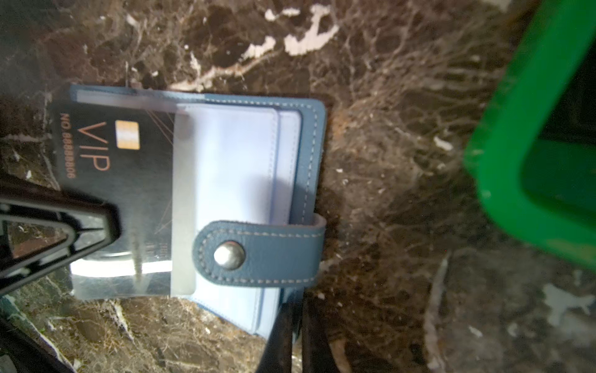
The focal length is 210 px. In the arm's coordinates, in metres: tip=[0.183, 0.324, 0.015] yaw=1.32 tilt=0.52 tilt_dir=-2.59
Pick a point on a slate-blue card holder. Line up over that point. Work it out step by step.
Slate-blue card holder: at (311, 145)
Spot straight below the gripper: (297, 307)
Offset right in the image ≈ 0.009 m
Offset up in the image ≈ 0.068 m
Image right, in the arm's axes = (cos(yaw), sin(yaw)) = (cos(1.32), sin(1.32)) = (0.248, 0.969)
Image up, in the arm's axes = (-sin(yaw), cos(yaw)) = (-0.969, 0.248)
Move = offset right × image right + offset up × image up = 0.009 × (0.248, 0.969) + 0.068 × (-0.969, 0.248) = (-0.064, 0.026) m
Goal = tip + move = (0.183, 0.324) + (-0.064, 0.026) = (0.119, 0.350) m
Length of the move = √((-0.064)² + 0.026²) = 0.069 m
Lined up before the move (within 0.02 m)? 0.069 ≥ 0.02, so no
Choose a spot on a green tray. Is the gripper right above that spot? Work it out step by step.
Green tray: at (516, 145)
Spot straight below the gripper: (297, 307)
Offset right in the image ≈ 0.054 m
Offset up in the image ≈ 0.064 m
Image right, in the arm's axes = (cos(yaw), sin(yaw)) = (cos(1.32), sin(1.32)) = (0.248, 0.969)
Image up, in the arm's axes = (-sin(yaw), cos(yaw)) = (-0.969, 0.248)
Move = offset right × image right + offset up × image up = 0.054 × (0.248, 0.969) + 0.064 × (-0.969, 0.248) = (-0.049, 0.068) m
Goal = tip + move = (0.183, 0.324) + (-0.049, 0.068) = (0.134, 0.392) m
Length of the move = √((-0.049)² + 0.068²) = 0.084 m
Lined up (within 0.02 m)? 0.084 ≥ 0.02, so no
